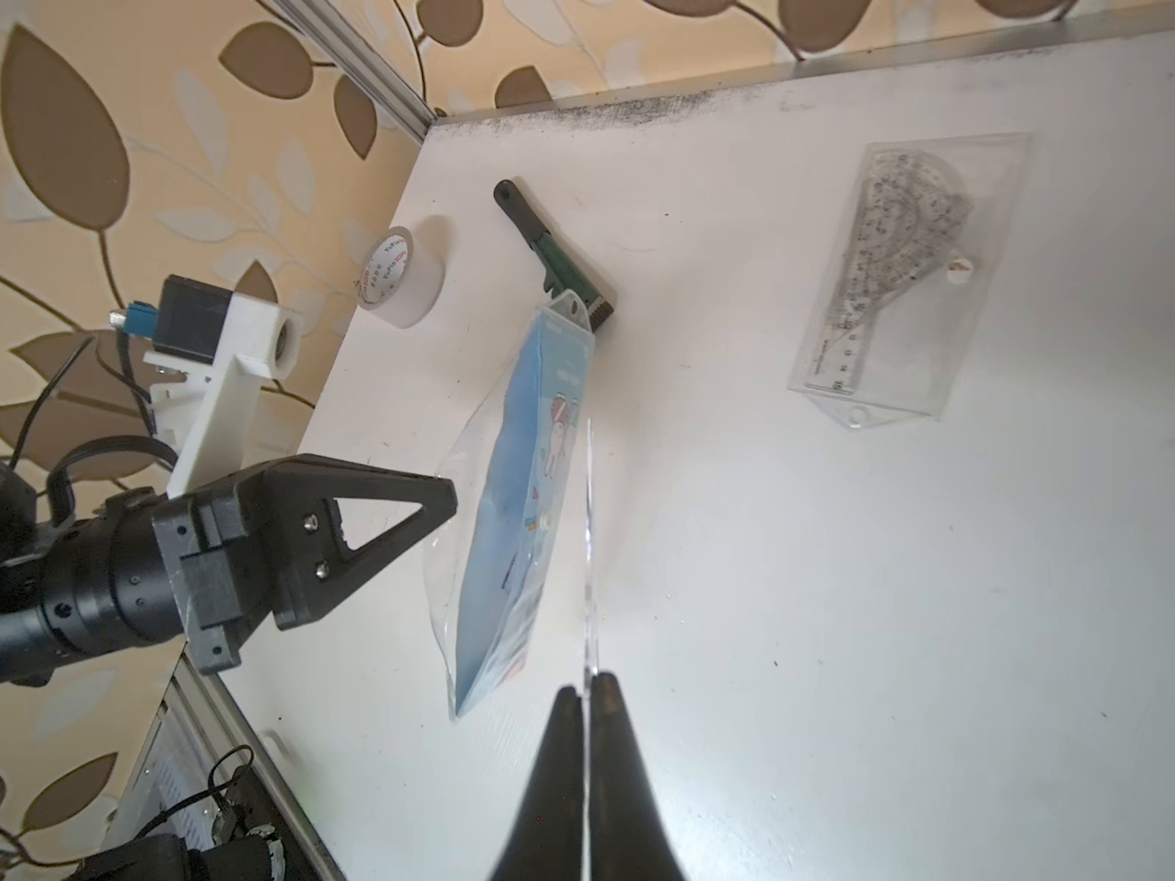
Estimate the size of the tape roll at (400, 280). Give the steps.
Physical size ≈ 8.1 cm
Edges: (379, 316), (418, 248)
Size in the image = √((418 - 379)² + (316 - 248)²) = 78 px
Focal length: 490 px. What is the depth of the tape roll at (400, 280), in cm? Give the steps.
Distance = focal length · physical size / size in the image = 490 · 8.1 / 78 = 50.9 cm
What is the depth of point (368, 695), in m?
0.457
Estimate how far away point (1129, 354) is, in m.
0.245
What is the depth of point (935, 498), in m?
0.271
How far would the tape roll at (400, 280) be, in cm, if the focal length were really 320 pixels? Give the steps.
Distance = focal length · physical size / size in the image = 320 · 8.1 / 78 = 33.2 cm
